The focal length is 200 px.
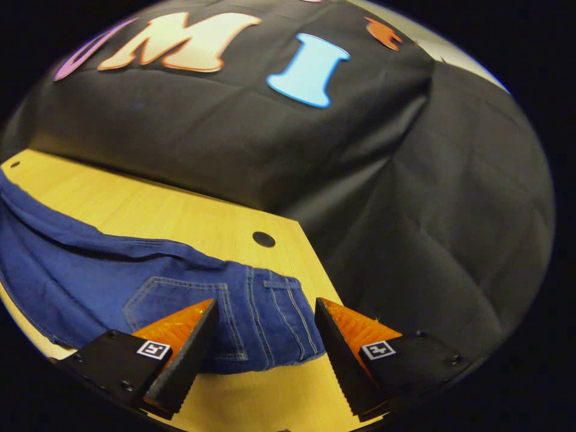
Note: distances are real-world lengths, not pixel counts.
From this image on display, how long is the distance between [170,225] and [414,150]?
2.568 ft

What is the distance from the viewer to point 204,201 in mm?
459

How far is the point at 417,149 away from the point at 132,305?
853 millimetres

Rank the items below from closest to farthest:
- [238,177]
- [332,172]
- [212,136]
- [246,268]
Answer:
[246,268] < [212,136] < [238,177] < [332,172]

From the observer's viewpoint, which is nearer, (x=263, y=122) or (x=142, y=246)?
(x=142, y=246)

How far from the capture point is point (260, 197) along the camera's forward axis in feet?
1.73

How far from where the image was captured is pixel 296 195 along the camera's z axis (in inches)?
22.51

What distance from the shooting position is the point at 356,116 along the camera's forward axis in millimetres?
439

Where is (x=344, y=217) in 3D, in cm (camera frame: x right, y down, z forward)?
(21.2, 0.6, 69.2)

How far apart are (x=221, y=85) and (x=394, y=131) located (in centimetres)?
55.5

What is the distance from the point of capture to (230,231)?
1.309 feet

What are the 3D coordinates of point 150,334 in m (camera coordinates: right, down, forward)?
(-0.074, 0.075, 0.065)

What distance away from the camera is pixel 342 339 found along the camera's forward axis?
81 millimetres

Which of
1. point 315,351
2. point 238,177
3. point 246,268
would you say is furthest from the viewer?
point 238,177

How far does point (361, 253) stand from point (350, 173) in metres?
0.34

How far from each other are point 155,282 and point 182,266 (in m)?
0.04

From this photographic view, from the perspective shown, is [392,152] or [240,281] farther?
[392,152]

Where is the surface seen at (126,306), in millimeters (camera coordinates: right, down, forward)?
(-173, 112, 128)

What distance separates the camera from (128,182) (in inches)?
13.65

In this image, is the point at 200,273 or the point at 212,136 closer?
the point at 200,273

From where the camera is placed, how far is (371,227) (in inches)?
26.39

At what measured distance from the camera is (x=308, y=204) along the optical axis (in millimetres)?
617

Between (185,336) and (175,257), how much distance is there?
0.529 feet
